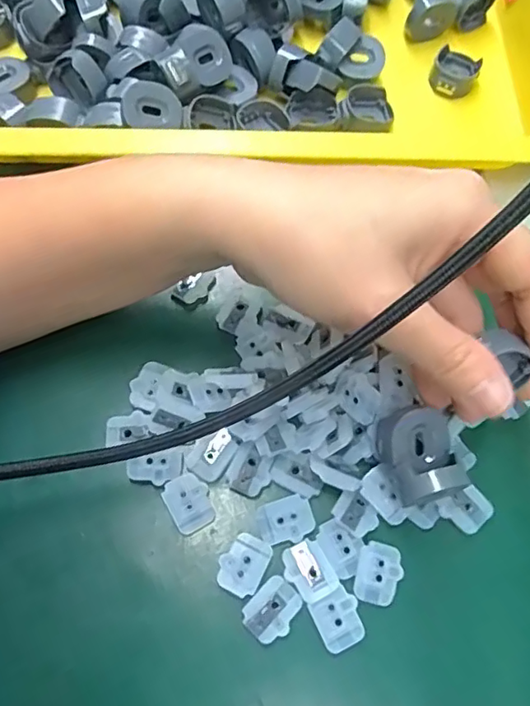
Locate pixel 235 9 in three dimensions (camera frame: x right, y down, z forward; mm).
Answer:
(-15, -175, 288)

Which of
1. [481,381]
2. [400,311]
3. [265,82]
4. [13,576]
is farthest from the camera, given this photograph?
[265,82]

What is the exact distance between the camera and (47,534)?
0.222 m

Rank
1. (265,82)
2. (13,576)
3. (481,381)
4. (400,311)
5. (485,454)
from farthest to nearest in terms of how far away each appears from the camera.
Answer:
1. (265,82)
2. (485,454)
3. (13,576)
4. (481,381)
5. (400,311)

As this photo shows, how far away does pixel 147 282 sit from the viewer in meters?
0.211

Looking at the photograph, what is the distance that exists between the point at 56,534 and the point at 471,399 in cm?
16.4

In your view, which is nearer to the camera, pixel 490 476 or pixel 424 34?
pixel 490 476

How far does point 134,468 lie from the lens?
0.228 m

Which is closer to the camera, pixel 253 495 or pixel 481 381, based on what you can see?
pixel 481 381

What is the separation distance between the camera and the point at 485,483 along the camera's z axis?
0.236 meters

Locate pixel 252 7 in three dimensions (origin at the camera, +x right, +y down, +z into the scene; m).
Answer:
(-0.007, -0.179, 0.294)

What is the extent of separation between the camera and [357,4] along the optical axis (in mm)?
312

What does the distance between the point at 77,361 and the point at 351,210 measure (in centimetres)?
14.4

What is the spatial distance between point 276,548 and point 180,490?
0.143 feet

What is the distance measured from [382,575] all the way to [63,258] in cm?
16.3

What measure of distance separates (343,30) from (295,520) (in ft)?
0.812

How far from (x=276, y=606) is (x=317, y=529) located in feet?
0.104

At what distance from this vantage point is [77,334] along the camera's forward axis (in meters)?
0.254

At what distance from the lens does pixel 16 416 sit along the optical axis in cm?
24.4

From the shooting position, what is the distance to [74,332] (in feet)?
0.830

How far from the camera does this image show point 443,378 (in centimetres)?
18.4

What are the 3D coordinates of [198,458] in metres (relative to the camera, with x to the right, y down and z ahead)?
(-0.027, 0.043, 0.230)

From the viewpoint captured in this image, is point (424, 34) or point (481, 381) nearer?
point (481, 381)
